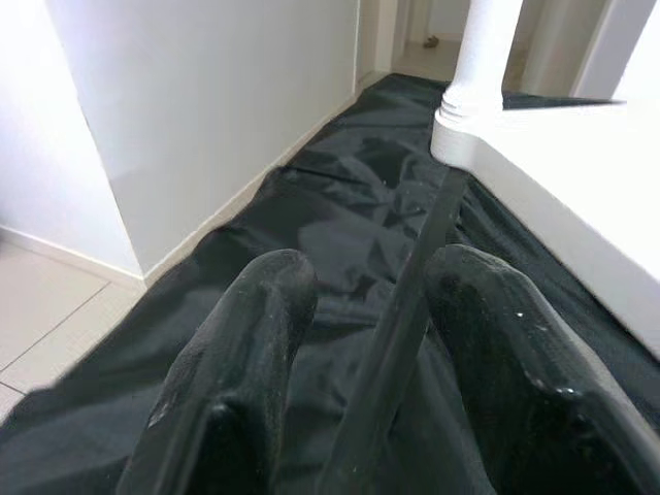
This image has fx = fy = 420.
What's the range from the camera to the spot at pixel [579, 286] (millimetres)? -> 281 mm
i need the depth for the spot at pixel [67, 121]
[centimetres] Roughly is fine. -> 73 cm
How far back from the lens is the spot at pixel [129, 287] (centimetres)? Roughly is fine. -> 96 cm
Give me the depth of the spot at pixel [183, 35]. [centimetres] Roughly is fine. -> 79 cm
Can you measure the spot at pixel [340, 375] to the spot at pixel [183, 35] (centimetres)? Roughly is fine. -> 80 cm
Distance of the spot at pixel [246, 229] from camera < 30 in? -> yes
